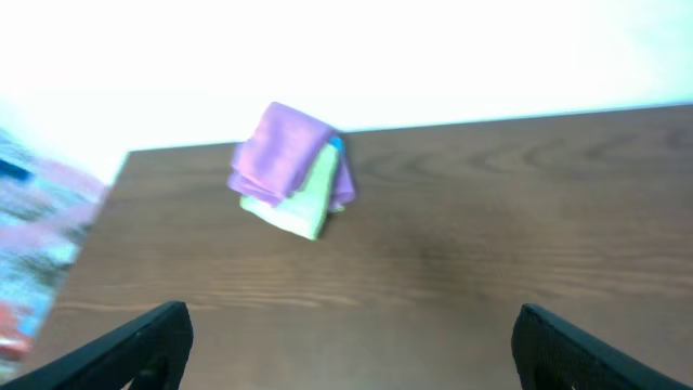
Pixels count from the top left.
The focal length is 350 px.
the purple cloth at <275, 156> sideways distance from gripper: 10.8 centimeters left.
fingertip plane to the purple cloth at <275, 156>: 41.8 centimeters.
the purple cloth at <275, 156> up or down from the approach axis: Down.
